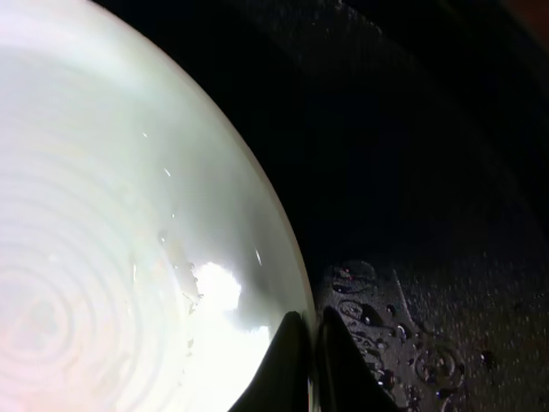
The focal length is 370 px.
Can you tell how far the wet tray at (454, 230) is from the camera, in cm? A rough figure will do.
Close to 11cm.

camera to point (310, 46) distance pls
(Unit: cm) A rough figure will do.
It's about 11cm away.

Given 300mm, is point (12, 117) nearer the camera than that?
Yes

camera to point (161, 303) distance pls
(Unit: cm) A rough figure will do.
I'd say 12cm.

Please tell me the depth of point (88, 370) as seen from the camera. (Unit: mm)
125mm, roughly.

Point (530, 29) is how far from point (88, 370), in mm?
Somewhere around 171mm.

